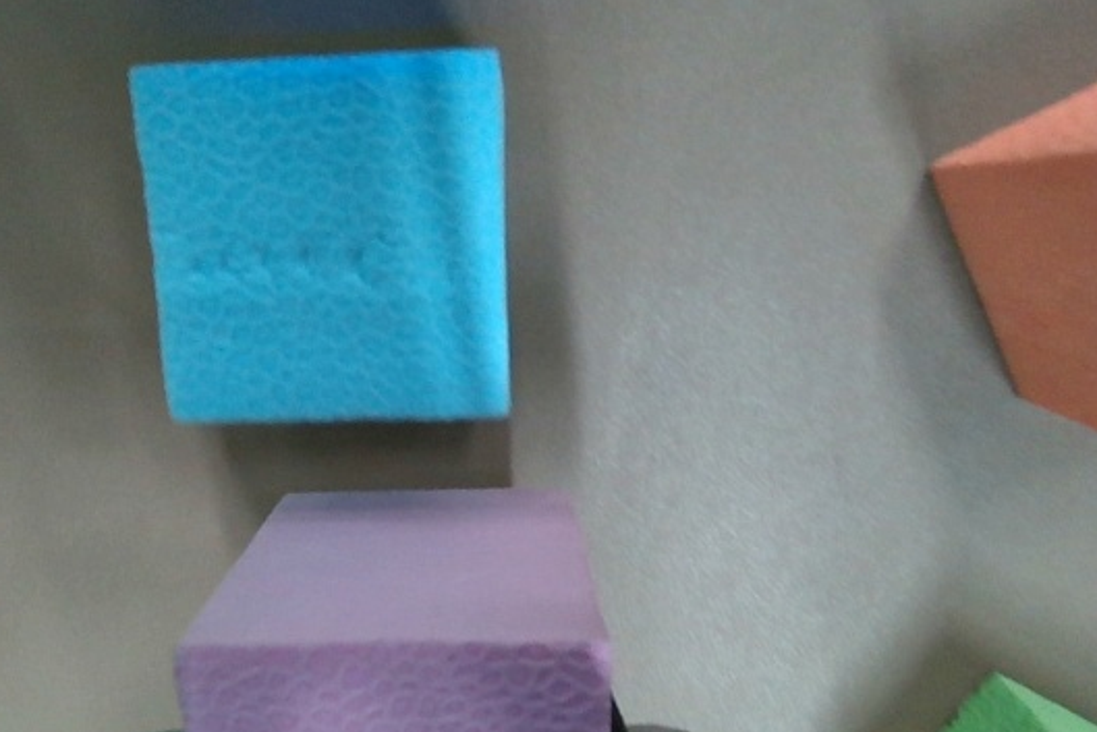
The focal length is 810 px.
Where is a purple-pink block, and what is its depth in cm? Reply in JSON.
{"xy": [395, 666], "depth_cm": 10.2}
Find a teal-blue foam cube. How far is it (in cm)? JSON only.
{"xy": [326, 189], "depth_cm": 13.6}
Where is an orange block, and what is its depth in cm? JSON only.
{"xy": [1039, 193], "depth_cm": 14.5}
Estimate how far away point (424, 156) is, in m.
0.14
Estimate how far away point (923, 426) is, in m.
0.19
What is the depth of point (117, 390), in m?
0.20
